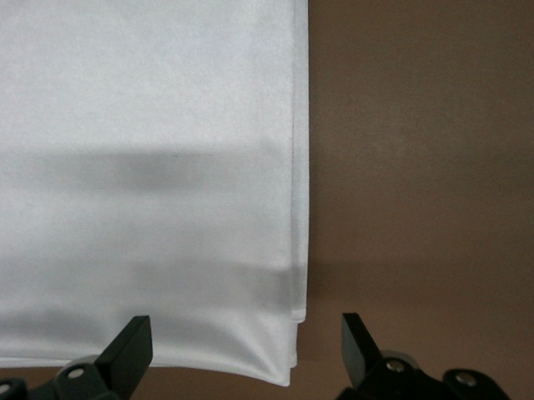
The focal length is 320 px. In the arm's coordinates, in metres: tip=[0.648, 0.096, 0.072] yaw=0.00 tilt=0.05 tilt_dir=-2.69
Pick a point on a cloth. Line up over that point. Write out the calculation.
Cloth: at (154, 116)
Spot straight below the gripper: (256, 274)
Offset right in the image ≈ -0.067 m
Offset up in the image ≈ 0.109 m
Image right, in the arm's axes = (cos(yaw), sin(yaw)) = (cos(0.00), sin(0.00)) = (1.000, 0.000)
Image up, in the arm's axes = (-sin(yaw), cos(yaw)) = (0.000, 1.000)
Move = offset right * image right + offset up * image up = -0.067 * (1.000, 0.000) + 0.109 * (0.000, 1.000) = (-0.067, 0.109) m
Target = tip + move = (0.648, 0.096) + (-0.067, 0.109) = (0.581, 0.205) m
Length of the move = sqrt((-0.067)^2 + 0.109^2) = 0.128 m
Lined up before moving (within 0.02 m)? 0.128 >= 0.02, so no
